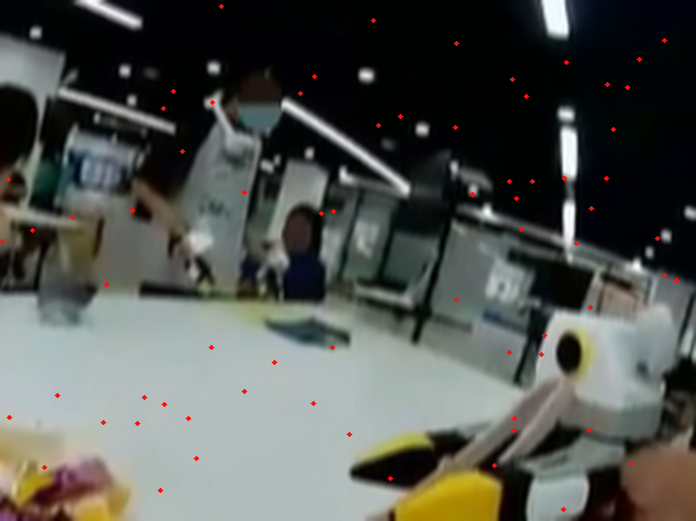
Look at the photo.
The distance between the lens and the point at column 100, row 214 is 4.32 m.
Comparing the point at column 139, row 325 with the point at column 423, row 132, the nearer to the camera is the point at column 139, row 325.
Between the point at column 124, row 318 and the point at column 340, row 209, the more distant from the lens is the point at column 340, row 209.
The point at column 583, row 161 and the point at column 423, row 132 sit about 1.78 m from each other.
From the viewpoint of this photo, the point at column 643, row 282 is 5.26 m away.
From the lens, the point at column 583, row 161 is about 4.81 m away.
